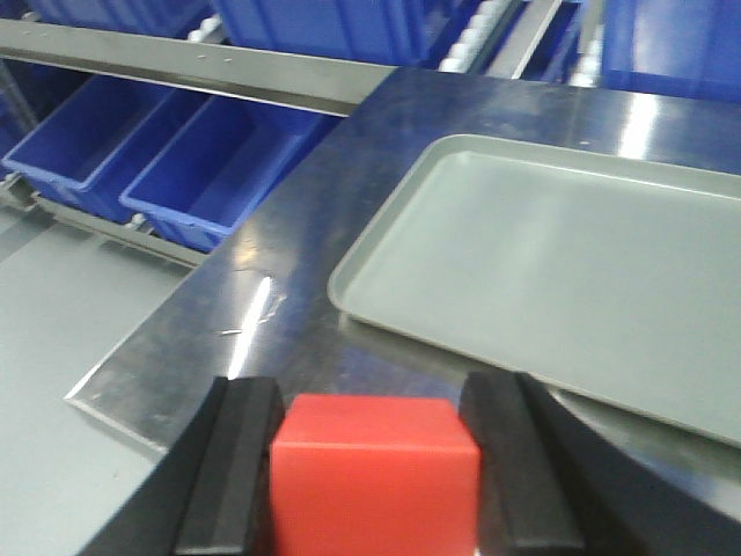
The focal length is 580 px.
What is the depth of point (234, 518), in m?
0.076
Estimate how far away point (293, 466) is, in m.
0.090
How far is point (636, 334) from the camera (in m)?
0.371
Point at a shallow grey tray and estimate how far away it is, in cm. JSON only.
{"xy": [577, 269], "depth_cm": 41.8}
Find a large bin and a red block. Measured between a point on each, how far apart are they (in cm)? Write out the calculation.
Large bin: at (225, 161), depth: about 125.5 cm
Red block: at (374, 475), depth: about 9.2 cm
Gap in the image plane: about 39.7 cm
Depth gap = 125.5 - 9.2 = 116.3 cm
Total distance = sqrt(gap in the image plane^2 + depth gap^2) = sqrt(39.7^2 + 116.3^2) = 122.9 cm
